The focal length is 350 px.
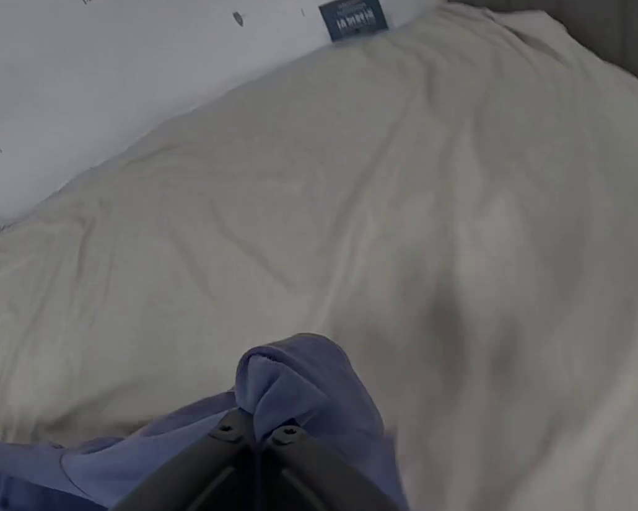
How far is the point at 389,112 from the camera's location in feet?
1.683

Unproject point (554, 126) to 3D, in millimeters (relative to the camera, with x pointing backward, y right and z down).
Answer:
(-364, 301, -155)

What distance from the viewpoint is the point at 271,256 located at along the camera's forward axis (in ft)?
1.330

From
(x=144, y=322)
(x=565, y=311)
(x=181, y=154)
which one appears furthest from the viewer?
(x=181, y=154)

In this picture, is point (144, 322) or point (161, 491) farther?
point (144, 322)

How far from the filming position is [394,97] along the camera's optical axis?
0.539 m

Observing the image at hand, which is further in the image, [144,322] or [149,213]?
[149,213]

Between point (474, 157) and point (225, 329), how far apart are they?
34.4 centimetres

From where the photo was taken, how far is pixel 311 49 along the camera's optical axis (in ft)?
3.078

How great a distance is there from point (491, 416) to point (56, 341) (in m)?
0.568

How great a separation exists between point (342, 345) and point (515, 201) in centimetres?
22.6

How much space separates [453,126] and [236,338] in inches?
15.00

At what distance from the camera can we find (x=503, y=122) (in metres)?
0.403

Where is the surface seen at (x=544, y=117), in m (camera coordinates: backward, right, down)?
(-0.380, 0.300, -0.173)

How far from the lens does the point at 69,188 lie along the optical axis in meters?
0.867

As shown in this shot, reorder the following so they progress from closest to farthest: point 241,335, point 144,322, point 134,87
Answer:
1. point 241,335
2. point 144,322
3. point 134,87

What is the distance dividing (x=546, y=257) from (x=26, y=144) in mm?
1406

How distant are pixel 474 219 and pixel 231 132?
1.692 feet

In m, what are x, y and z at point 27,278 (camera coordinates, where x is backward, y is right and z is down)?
(-0.597, -0.644, 0.052)

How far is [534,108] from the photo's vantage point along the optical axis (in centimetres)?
39.7

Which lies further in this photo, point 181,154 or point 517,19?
point 181,154

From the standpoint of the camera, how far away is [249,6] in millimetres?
812

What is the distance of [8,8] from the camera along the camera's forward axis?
1.883ft
